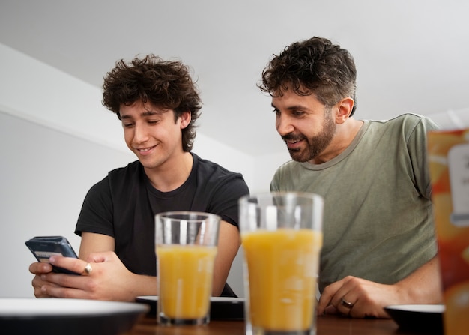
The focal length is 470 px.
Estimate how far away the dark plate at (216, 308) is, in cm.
77.9
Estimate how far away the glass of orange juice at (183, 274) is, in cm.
62.4
